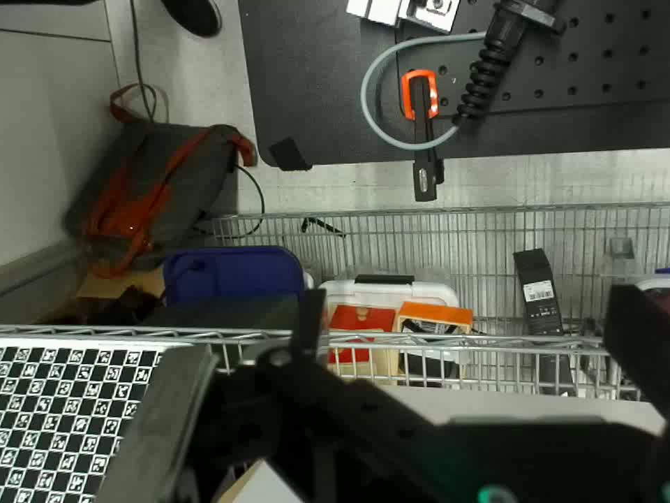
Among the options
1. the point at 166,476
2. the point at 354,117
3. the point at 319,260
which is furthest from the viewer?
the point at 319,260

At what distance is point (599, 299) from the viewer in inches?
40.29

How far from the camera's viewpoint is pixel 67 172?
119.5 cm

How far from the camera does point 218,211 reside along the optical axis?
1321 mm

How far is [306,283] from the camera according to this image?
103.7 centimetres

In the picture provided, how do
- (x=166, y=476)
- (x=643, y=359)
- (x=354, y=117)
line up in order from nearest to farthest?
(x=166, y=476)
(x=643, y=359)
(x=354, y=117)

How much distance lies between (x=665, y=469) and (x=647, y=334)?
0.233 ft

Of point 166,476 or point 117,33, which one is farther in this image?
point 117,33

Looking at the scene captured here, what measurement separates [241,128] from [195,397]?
1.27 meters

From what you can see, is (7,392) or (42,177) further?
(42,177)

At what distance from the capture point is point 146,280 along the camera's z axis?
116.2cm

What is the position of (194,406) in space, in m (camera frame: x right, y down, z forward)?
(-0.027, 0.030, 0.101)

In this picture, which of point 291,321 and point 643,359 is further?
point 291,321

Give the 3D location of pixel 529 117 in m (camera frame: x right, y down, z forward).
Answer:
(0.210, -0.145, 0.537)

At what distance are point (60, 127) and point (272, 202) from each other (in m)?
0.48

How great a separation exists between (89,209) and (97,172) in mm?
111

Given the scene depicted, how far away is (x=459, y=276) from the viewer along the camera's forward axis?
111.7 centimetres

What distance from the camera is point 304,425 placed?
0.10 m

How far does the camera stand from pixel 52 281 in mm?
1134

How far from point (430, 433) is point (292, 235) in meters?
1.17

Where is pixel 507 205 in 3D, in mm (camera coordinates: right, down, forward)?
(365, -99, 1060)

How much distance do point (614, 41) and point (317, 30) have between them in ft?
1.05

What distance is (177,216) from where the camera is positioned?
1.17m
